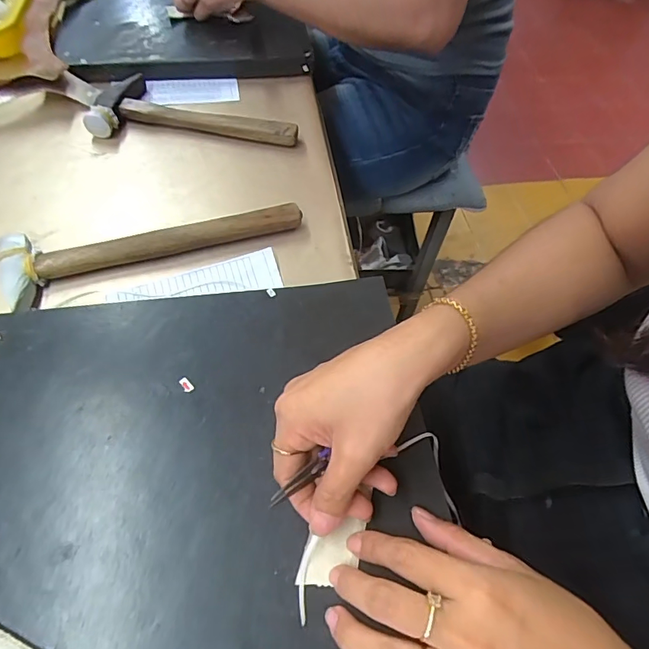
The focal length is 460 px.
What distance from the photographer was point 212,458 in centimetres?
29.9

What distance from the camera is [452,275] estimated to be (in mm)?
1330

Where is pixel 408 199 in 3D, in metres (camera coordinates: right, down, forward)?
(0.141, -0.211, 0.769)

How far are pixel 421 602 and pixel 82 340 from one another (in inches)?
11.09

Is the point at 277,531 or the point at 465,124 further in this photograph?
the point at 465,124

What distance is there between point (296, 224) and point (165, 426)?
0.214 metres

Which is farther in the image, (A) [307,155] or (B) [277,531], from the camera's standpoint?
(A) [307,155]

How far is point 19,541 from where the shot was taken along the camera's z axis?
26.6 cm

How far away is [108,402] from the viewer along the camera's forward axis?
0.314 m

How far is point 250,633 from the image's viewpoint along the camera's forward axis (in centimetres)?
25.1

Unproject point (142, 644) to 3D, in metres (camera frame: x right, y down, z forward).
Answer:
(-0.098, 0.172, 0.246)

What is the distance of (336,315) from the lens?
1.180 feet

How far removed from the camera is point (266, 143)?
0.489 meters

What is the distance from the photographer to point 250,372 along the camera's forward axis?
334mm

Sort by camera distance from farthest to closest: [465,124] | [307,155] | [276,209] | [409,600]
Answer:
1. [465,124]
2. [307,155]
3. [276,209]
4. [409,600]

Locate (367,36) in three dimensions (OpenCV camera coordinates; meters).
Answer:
(0.047, -0.316, 0.502)

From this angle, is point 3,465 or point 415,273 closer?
point 3,465

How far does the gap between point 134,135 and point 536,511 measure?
521 mm

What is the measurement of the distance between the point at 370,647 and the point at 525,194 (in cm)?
160.0

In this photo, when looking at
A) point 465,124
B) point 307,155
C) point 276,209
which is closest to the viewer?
point 276,209

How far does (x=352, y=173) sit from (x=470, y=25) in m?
0.239

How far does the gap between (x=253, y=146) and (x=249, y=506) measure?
0.368 meters

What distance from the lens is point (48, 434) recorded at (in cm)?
29.9
